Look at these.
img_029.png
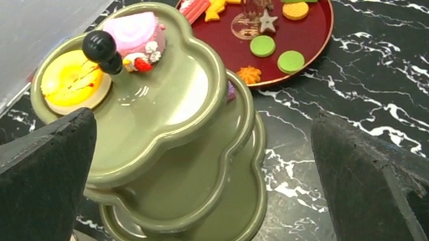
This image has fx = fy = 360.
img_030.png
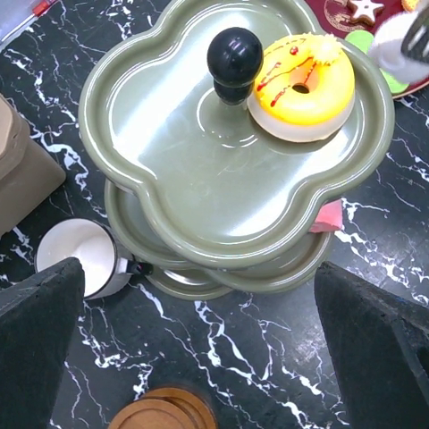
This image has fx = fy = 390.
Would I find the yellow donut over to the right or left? right
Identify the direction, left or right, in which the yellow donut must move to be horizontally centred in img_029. right
